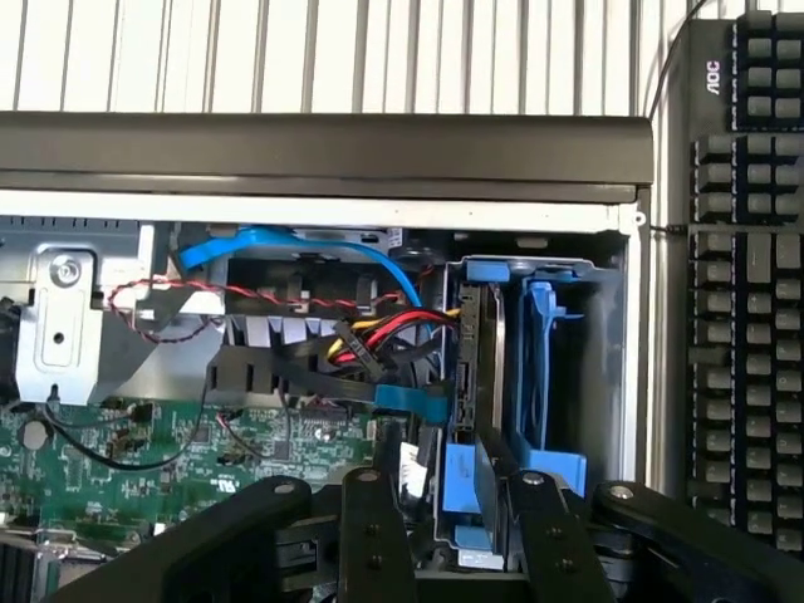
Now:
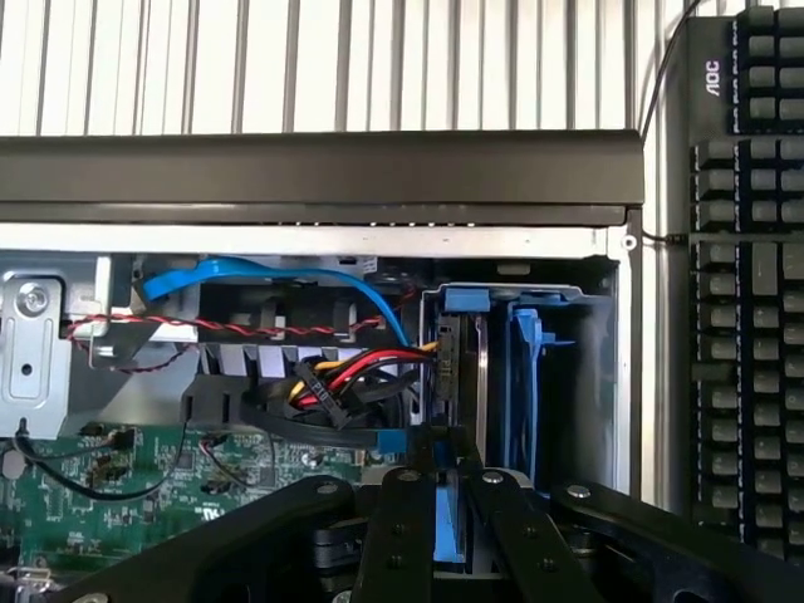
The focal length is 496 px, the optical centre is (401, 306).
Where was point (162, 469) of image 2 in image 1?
[179, 442]
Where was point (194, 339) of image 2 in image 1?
[220, 311]
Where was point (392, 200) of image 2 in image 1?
[418, 175]
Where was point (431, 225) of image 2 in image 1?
[456, 199]
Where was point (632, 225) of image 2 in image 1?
[642, 203]
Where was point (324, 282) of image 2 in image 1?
[348, 257]
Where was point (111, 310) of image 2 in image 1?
[152, 276]
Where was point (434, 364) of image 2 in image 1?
[457, 328]
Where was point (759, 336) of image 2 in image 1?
[752, 321]
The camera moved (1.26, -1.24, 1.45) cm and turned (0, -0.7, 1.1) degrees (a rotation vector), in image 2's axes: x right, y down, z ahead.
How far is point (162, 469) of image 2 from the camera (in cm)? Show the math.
Same point in image 1: (179, 442)
Lens distortion: small
Corrected for the turn = (179, 442) rotated by (0, 0.7, -1.1) degrees = (189, 445)
Disparity in x = 189 − 162 = 27 px
Pixels from centre = 189 − 401 = -212 px
Depth = (focal length × move right − pixels from centre × move ahead) ÷ disparity = (496 × 1.26 − (-212) × 1.45) ÷ 27 = (624.96 − (-307.4)) ÷ 27 = 932.36 ÷ 27 = 34.5 cm
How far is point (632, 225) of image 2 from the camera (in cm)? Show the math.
Same point in image 1: (642, 203)
Lens distortion: small
Corrected for the turn = (642, 203) rotated by (0, 0.7, -1.1) degrees = (647, 198)
Disparity in y = 198 − 225 = -27 px
Pixels from centre = 198 − 306 = -108 px
Depth = (focal length × move down − pixels from centre × move ahead) ÷ disparity = (496 × (-1.24) − (-108) × 1.45) ÷ (-27) = (-615.04 − (-156.6)) ÷ (-27) = -458.44 ÷ (-27) = 17.0 cm
